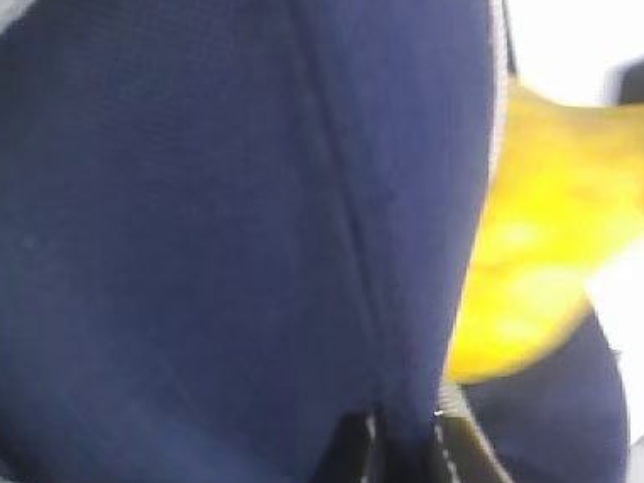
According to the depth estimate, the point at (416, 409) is 0.111 metres from the camera.
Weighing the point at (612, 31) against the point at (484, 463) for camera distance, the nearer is the point at (484, 463).
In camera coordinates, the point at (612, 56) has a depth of 0.667 metres.
